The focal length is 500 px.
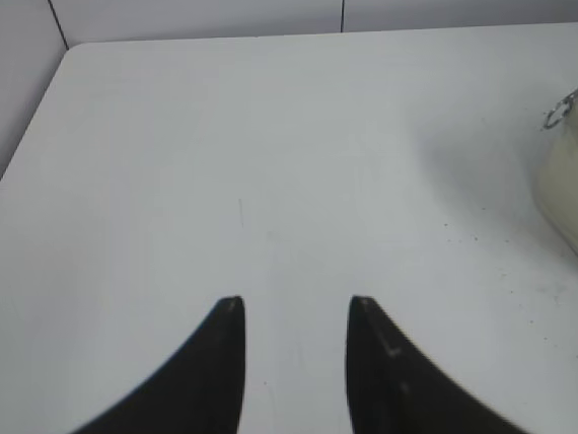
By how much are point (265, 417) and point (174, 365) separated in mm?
284

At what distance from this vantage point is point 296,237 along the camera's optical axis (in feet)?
1.473

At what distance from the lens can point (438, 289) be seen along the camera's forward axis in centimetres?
41.1

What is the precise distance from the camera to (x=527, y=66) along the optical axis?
0.614 m

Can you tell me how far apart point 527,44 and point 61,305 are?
622 millimetres

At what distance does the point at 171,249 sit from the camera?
444 millimetres

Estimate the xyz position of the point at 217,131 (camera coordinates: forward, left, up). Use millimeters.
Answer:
(549, 79, 95)

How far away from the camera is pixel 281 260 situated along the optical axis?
1.423ft

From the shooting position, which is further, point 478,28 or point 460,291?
point 478,28

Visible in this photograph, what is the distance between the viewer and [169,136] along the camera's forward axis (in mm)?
545

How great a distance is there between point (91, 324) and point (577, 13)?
0.768m

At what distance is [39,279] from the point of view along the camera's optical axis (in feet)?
1.400

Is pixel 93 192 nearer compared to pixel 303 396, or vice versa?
pixel 303 396

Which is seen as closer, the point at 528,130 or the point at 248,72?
the point at 528,130

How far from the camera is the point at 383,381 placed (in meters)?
0.084

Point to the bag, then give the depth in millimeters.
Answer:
(577, 175), 402 millimeters

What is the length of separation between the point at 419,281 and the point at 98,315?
0.261 m

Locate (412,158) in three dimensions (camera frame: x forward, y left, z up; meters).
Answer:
(0.512, -0.127, 0.060)
